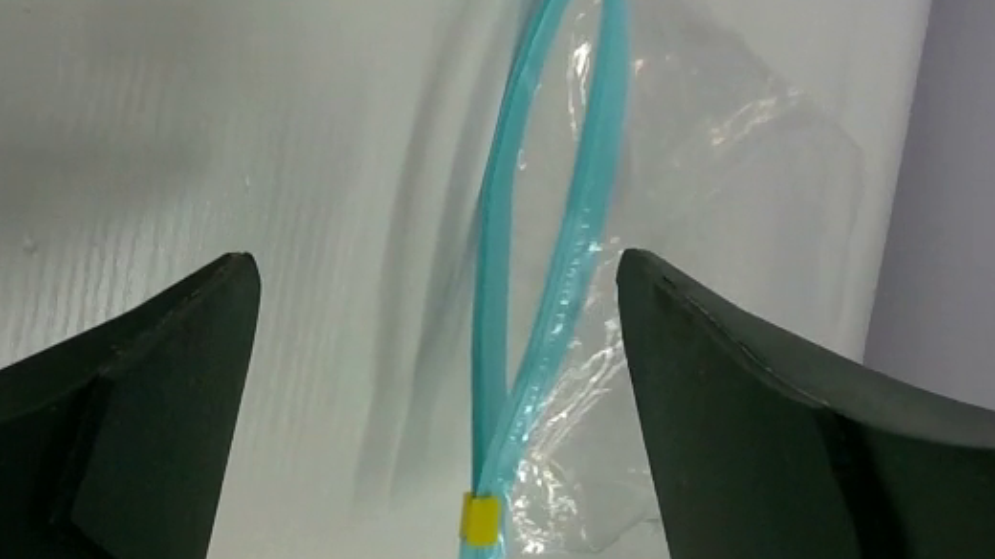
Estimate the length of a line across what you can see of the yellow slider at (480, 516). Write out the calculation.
Physical size ≈ 1.6 cm
Edge pixels: (480, 496), (480, 548)
Apparent size = 548 − 496 = 52 px
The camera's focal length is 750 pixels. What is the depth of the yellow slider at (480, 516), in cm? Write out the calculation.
Distance from the camera = focal length × physical size ÷ apparent size = 750 × 1.6 ÷ 52 = 23.1 cm
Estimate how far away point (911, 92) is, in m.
0.653
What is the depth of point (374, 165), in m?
0.227
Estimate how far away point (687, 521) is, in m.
0.109
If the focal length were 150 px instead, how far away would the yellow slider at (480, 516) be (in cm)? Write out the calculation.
Distance from the camera = focal length × physical size ÷ apparent size = 150 × 1.6 ÷ 52 = 4.6 cm
